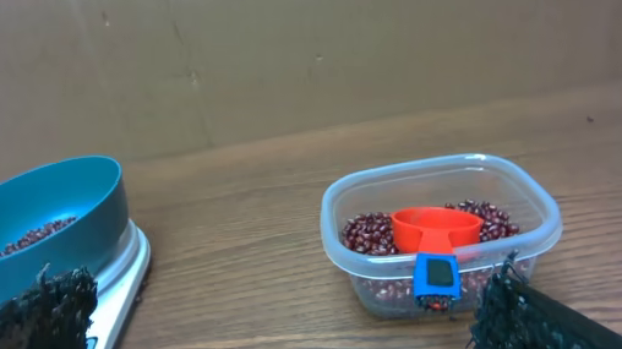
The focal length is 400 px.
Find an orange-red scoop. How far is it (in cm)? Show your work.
Location: (423, 238)
Edges: (393, 229), (478, 231)
Size in pixels = √((478 - 393)² + (231 - 229)²) = 85 px
Physical size ≈ 5.9 cm
Distance = focal length · physical size / size in pixels = 400 · 5.9 / 85 = 27.8 cm
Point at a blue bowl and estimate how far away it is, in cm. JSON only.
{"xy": [71, 186], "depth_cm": 43.3}
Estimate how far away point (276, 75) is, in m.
0.597
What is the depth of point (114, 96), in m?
0.617
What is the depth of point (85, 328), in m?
0.091
